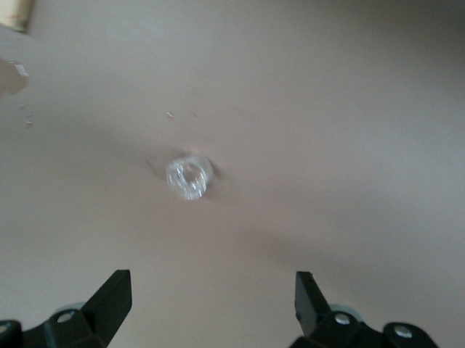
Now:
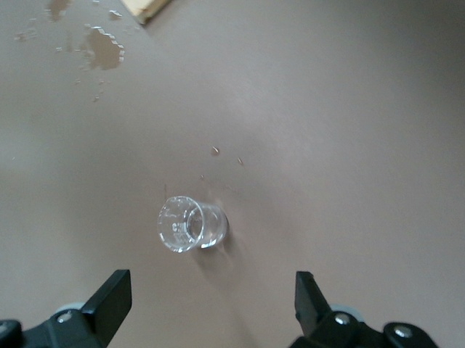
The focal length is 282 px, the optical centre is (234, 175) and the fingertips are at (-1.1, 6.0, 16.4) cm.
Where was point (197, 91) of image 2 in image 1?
[123, 74]
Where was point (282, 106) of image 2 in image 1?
[201, 56]
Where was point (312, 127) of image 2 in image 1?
[232, 64]
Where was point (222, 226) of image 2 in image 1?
[209, 165]
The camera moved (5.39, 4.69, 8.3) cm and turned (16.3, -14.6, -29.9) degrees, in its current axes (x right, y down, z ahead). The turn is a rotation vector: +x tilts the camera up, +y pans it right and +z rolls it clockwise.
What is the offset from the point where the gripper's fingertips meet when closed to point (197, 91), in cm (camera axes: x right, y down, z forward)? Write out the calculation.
Same point in image 1: (123, 74)
Lens distortion: small
Without the rotation = (123, 74) rotated by (-16.3, 14.6, 29.9) degrees = (240, 138)
Disparity in y = 138 − 91 = 47 px
Pixels from centre = 138 − 175 = -37 px
Depth = (focal length × move down − pixels from centre × move ahead) / disparity = (282 × 4.69 − (-37) × 8.3) / 47 = (1322.58 − (-307.1)) / 47 = 1629.68 / 47 = 34.7 cm
Right of the camera = (x − centre x) × depth / focal length = (197 − 234) × 34.7 / 282 = -4.6 cm
Down from the camera = (y − centre y) × depth / focal length = (91 − 175) × 34.7 / 282 = -10.3 cm
From the fingertips = (right, down, depth) − fingertips = (-4.6, -10.3, 34.7) − (-1.1, 6.0, 16.4) = (-3.5, -16.3, 18.3) cm
Between the fingers? no
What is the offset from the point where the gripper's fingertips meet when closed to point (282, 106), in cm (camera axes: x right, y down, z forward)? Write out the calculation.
Same point in image 1: (201, 56)
Lens distortion: small
Without the rotation = (201, 56) rotated by (-16.3, 14.6, 29.9) degrees = (311, 155)
Disparity in y = 155 − 106 = 49 px
Pixels from centre = 155 − 175 = -20 px
Depth = (focal length × move down − pixels from centre × move ahead) / disparity = (282 × 4.69 − (-20) × 8.3) / 49 = (1322.58 − (-166)) / 49 = 1488.58 / 49 = 30.4 cm
Right of the camera = (x − centre x) × depth / focal length = (282 − 234) × 30.4 / 282 = 5.2 cm
Down from the camera = (y − centre y) × depth / focal length = (106 − 175) × 30.4 / 282 = -7.4 cm
From the fingertips = (right, down, depth) − fingertips = (5.2, -7.4, 30.4) − (-1.1, 6.0, 16.4) = (6.3, -13.4, 14.0) cm
Between the fingers? no
